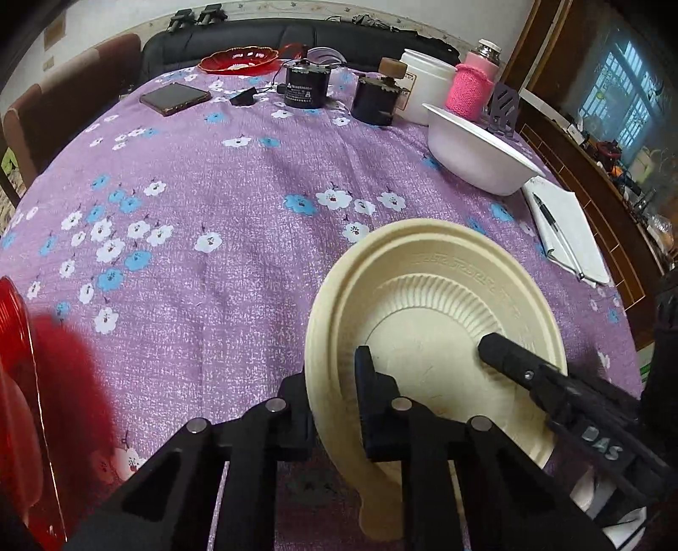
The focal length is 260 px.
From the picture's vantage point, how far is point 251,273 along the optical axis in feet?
0.48

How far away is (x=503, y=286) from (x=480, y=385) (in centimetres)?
6.1

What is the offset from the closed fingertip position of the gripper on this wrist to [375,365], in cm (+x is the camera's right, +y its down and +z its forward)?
(2.0, 0.7, 0.1)

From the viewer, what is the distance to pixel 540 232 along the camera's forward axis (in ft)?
0.76

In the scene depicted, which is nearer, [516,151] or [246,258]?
[246,258]

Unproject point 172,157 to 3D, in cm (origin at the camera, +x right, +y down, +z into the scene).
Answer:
(-15.8, -12.2, 18.9)

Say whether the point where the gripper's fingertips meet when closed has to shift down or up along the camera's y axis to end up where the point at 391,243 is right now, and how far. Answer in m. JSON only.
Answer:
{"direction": "up", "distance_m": 0.055}

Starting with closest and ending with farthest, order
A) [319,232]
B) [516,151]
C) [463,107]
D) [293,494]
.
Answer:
[293,494]
[319,232]
[516,151]
[463,107]

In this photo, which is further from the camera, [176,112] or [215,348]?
[176,112]

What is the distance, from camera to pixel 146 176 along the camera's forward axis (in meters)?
0.17

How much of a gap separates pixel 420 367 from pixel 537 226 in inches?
9.91

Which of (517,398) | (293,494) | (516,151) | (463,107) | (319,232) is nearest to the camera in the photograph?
(293,494)

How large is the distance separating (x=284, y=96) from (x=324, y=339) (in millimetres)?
337

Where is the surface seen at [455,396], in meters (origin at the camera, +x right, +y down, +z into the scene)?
(0.067, 0.064, 0.129)

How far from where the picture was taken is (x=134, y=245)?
139mm

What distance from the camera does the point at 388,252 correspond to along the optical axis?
0.12 m

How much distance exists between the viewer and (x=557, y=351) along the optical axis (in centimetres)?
10.7

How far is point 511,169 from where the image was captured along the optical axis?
18.1 cm

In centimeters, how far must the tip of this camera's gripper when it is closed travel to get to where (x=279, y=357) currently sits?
3.0

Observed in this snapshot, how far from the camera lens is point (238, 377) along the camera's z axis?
116 mm

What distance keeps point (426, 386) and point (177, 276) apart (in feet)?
0.52

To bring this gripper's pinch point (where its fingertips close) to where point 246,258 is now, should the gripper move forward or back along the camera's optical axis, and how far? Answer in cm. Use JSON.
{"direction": "forward", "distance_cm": 2.0}

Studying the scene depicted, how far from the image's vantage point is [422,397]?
0.418 ft

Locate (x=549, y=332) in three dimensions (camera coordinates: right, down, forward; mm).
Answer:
(124, 28, 114)

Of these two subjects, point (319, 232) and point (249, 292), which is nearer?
point (249, 292)

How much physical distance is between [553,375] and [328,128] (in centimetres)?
29.4

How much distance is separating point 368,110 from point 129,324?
32.3 cm
